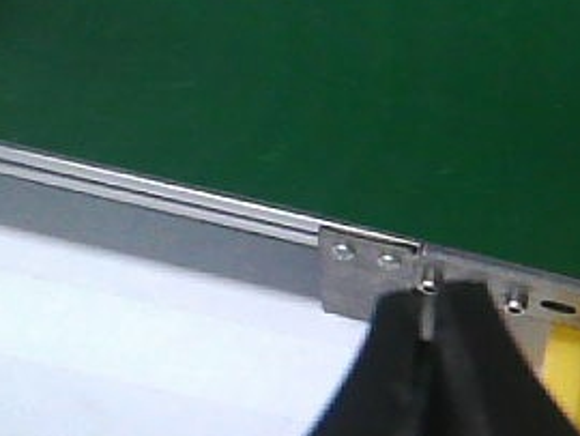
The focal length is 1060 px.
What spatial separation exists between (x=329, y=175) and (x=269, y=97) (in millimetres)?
37

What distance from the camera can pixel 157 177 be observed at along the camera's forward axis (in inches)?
14.07

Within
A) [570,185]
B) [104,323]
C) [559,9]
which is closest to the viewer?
[570,185]

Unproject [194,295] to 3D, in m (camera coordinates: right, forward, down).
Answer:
(-0.036, 0.417, 0.029)

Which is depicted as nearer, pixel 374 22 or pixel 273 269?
pixel 374 22

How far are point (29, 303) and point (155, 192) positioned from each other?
0.09 m

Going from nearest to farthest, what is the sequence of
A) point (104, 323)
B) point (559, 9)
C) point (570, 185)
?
point (570, 185) < point (559, 9) < point (104, 323)

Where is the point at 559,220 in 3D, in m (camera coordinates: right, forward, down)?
(0.089, 0.345, 0.001)

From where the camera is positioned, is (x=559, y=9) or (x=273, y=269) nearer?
(x=559, y=9)

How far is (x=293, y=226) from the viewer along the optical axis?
0.36m

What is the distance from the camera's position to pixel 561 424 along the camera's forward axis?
0.277 feet

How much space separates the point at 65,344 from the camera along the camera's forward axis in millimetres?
411

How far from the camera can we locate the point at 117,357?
0.41 metres

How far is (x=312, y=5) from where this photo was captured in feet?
1.27

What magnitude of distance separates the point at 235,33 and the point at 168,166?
0.06m

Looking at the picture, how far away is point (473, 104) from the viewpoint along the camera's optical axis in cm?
36.6

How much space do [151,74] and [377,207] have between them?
94mm

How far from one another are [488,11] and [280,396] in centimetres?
16.0

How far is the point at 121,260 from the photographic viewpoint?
1.391 feet

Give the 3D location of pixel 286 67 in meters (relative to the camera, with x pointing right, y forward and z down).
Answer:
(-0.002, 0.375, -0.053)

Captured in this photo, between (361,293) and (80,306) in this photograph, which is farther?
(80,306)

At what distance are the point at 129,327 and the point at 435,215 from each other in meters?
0.13

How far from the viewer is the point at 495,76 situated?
37.0cm
